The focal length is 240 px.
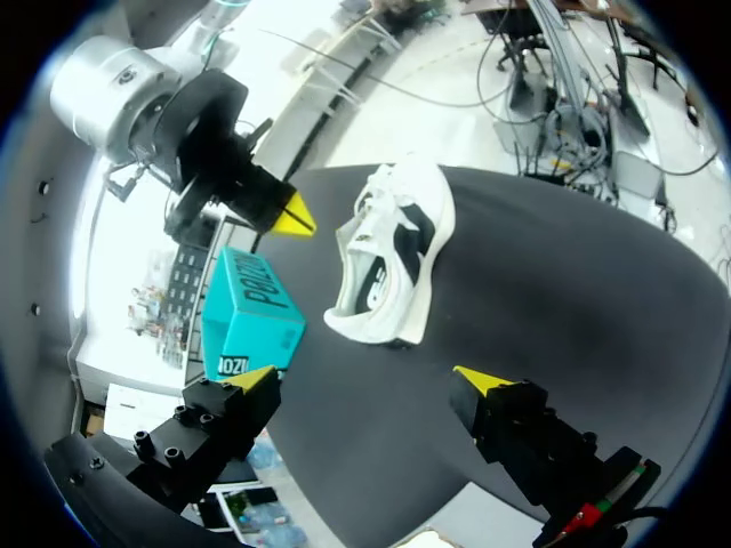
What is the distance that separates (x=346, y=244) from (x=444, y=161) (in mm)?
1297

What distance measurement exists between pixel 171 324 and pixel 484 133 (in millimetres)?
3725

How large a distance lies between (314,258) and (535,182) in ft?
1.501

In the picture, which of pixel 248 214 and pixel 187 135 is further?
pixel 248 214

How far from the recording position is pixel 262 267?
651 millimetres

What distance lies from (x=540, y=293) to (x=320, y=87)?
10.881 feet

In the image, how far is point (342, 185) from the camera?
0.549 m

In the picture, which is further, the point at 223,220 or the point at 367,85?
the point at 367,85

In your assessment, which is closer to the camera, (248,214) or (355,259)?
(248,214)

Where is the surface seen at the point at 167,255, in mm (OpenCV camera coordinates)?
(-2227, -278, 2012)

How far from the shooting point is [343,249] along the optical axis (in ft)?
1.001

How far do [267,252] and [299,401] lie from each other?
0.508m

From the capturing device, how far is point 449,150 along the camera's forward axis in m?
1.279

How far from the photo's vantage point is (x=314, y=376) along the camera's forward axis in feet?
1.431

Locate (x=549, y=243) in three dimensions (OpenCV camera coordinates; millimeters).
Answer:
(210, -41, 215)

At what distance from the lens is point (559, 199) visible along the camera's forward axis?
0.212m

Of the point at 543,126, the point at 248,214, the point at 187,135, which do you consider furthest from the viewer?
the point at 543,126

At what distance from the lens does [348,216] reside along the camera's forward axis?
1.607 feet

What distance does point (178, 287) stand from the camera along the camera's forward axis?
7.091 feet

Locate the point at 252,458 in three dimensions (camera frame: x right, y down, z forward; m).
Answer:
(-0.877, 1.381, 1.333)

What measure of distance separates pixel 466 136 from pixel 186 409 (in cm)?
162.5

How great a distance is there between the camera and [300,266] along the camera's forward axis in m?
0.573

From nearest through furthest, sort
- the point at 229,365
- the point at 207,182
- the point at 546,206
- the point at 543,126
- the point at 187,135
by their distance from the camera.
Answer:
1. the point at 187,135
2. the point at 207,182
3. the point at 546,206
4. the point at 229,365
5. the point at 543,126
